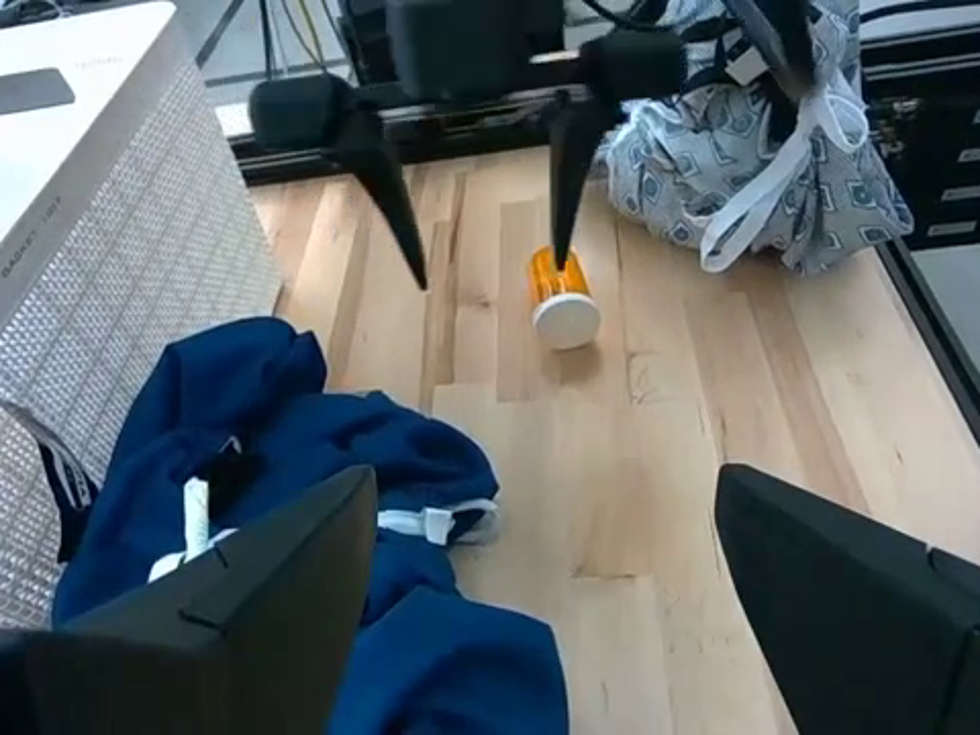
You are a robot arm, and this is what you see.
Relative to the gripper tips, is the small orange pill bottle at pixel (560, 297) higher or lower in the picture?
The small orange pill bottle at pixel (560, 297) is higher in the picture.
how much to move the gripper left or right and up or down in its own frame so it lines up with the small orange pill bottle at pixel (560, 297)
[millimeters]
Shift 36 millimeters to the right and 48 millimeters down.
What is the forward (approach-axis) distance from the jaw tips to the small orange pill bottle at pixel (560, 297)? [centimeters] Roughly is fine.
Roughly 34 centimeters ahead of the tips.
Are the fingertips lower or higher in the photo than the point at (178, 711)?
In the photo, the fingertips appear higher than the point at (178, 711).
